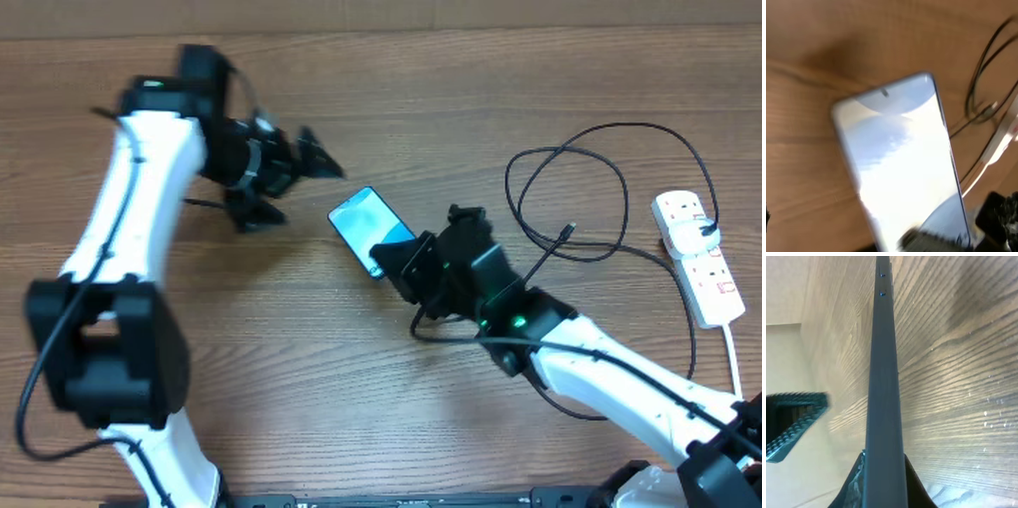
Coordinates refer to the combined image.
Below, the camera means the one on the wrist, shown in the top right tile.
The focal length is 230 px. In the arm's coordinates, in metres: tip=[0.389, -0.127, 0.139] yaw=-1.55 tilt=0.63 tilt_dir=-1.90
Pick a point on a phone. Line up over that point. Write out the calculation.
Phone: at (895, 150)
Going straight down, the gripper lands at: (779, 78)
Error right in the image ~ 0.044 m
Error up in the image ~ -0.022 m
Image right, in the arm's axes = (cos(yaw), sin(yaw)) = (cos(-1.55), sin(-1.55)) = (0.021, -1.000)
Image up, in the arm's axes = (-sin(yaw), cos(yaw)) = (1.000, 0.021)
Move = error right * image right + error up * image up = 0.044 * (0.021, -1.000) + (-0.022) * (1.000, 0.021) = (-0.021, -0.044) m
Goal = tip + move = (0.389, -0.127) + (-0.021, -0.044) = (0.368, -0.171) m
Length of the move = sqrt((-0.021)**2 + (-0.044)**2) = 0.049 m
Already lined up (within 0.02 m)? 0.049 >= 0.02, so no
